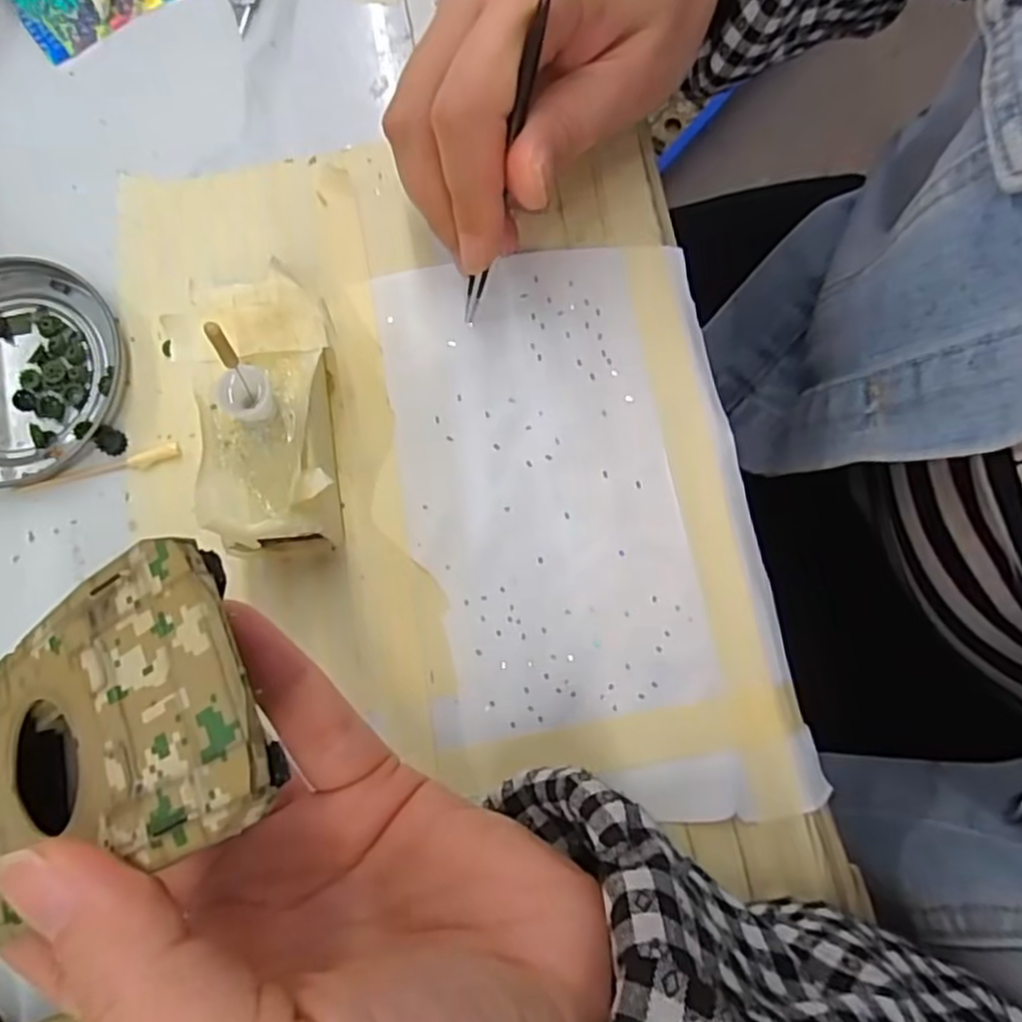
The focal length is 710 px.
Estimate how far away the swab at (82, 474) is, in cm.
23.9
